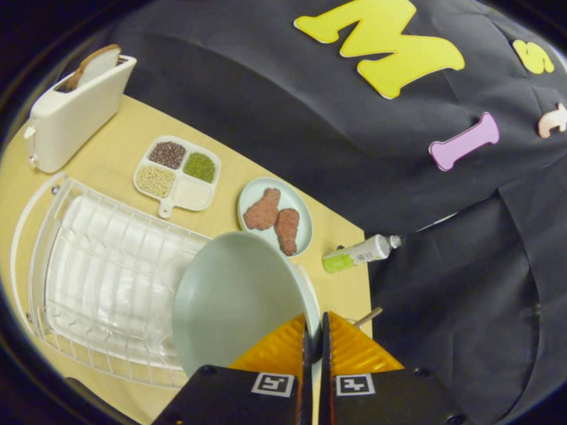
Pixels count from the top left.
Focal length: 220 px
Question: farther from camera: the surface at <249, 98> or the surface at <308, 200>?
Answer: surface at <308, 200>

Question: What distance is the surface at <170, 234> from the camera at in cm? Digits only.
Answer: 33.2

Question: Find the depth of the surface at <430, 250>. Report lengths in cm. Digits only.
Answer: 81.6

